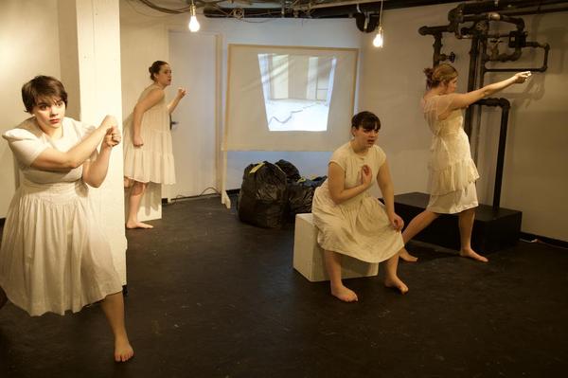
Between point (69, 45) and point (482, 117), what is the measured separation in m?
3.70

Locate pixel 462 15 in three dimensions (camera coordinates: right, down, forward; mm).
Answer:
(1510, -1466, 4336)

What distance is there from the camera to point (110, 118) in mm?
2105

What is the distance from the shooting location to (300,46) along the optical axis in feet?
18.3

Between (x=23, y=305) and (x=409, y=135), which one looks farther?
(x=409, y=135)

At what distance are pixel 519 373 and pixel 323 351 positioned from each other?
0.93 meters

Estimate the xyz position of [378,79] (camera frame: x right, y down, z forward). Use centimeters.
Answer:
(105, -123, 572)

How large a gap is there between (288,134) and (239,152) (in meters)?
0.70

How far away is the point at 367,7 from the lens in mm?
5180

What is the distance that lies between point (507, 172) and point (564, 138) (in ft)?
1.84

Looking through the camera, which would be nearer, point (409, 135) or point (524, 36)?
point (524, 36)

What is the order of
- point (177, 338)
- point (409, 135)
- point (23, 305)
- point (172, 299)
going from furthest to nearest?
point (409, 135) → point (172, 299) → point (177, 338) → point (23, 305)

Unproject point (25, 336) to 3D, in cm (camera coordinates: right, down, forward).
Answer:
(-130, 74, 257)

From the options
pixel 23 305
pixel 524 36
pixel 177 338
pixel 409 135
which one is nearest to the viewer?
pixel 23 305

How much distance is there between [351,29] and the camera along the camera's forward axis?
591cm

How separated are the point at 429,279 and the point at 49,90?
2.70m

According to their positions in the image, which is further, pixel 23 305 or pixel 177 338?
pixel 177 338

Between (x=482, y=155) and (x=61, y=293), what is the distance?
13.0 feet

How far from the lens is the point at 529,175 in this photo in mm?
4578

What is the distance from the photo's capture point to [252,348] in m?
2.55

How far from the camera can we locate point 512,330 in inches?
113

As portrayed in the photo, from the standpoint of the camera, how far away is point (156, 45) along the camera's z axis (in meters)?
5.00

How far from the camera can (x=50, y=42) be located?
14.6 ft
